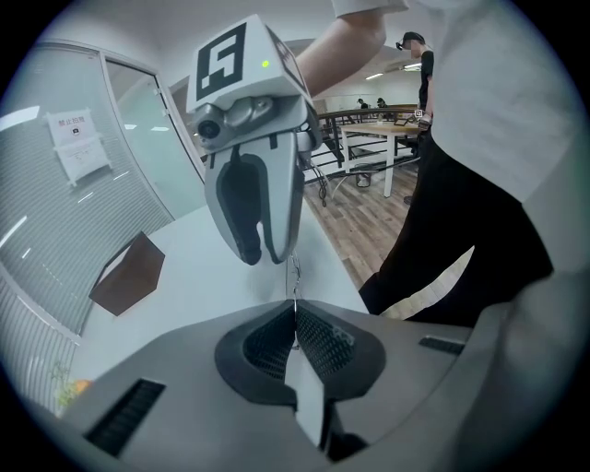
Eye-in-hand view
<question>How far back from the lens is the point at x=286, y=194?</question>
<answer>about 95 mm</answer>
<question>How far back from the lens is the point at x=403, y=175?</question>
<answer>about 1665 mm</answer>
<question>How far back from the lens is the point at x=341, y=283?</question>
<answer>about 151 mm</answer>
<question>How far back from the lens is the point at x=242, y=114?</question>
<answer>about 79 mm</answer>
